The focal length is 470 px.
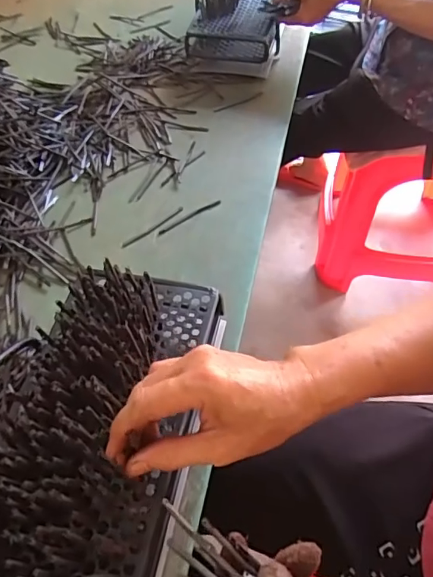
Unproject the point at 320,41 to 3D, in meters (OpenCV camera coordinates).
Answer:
(0.253, -0.602, 1.065)

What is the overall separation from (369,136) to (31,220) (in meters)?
0.653

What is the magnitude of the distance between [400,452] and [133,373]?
0.259m

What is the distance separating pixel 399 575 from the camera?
41.3cm

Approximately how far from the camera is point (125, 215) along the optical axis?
63.1 cm

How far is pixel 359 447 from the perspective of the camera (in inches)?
18.41

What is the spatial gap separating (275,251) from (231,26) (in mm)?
707

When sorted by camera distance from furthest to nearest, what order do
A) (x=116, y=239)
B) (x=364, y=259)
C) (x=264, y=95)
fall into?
(x=364, y=259)
(x=264, y=95)
(x=116, y=239)

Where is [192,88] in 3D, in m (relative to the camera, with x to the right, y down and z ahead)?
(-0.043, -0.369, 0.819)

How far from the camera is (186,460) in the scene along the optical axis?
0.307 m

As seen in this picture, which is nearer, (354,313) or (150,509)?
(150,509)

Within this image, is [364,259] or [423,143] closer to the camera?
[423,143]

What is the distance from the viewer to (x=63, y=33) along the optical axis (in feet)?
3.147

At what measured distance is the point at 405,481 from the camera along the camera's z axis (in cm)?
44.0

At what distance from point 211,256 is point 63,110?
0.412 m

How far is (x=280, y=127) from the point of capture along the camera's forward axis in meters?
0.740

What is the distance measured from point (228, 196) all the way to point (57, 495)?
433 mm

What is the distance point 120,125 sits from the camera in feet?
2.461

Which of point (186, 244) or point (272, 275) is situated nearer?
point (186, 244)

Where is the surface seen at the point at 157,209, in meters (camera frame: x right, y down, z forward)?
(-0.081, -0.110, 0.633)

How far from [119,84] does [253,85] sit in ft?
0.803

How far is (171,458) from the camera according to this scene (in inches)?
12.09

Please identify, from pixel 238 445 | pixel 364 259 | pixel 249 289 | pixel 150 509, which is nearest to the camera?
pixel 238 445
